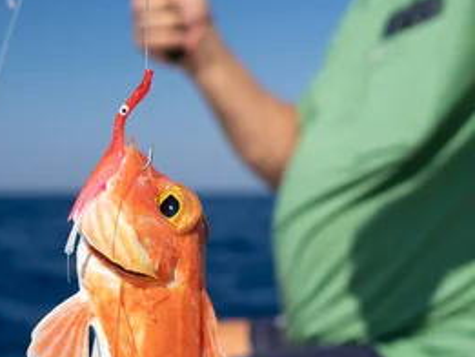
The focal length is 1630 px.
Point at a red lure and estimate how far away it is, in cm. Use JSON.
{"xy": [111, 150], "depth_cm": 62.4}
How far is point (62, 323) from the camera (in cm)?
62.9
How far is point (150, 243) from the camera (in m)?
0.627
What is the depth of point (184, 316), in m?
0.632
